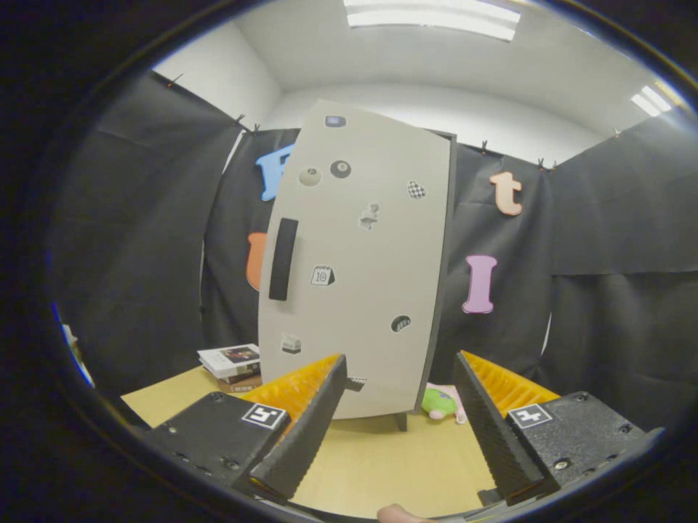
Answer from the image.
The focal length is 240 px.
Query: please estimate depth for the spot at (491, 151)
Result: 101.4 cm
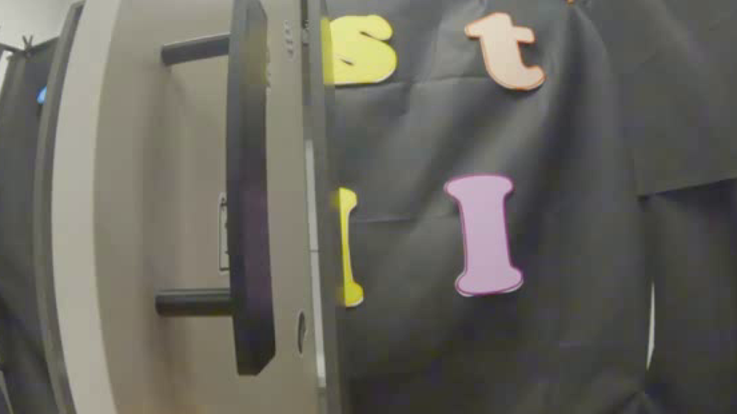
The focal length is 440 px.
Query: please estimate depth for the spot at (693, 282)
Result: 74.0 cm
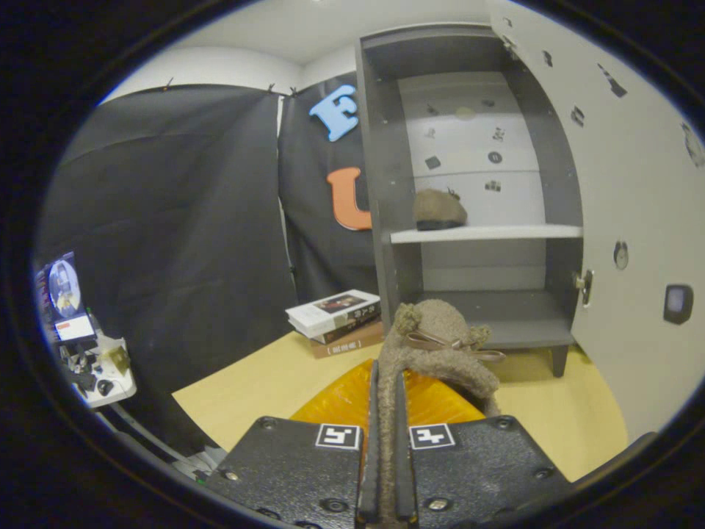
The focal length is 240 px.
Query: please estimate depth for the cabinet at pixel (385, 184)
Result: 42.3 cm
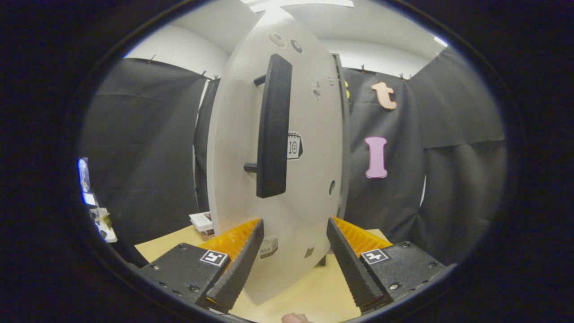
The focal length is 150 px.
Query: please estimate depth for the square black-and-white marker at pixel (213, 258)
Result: 6.5 cm
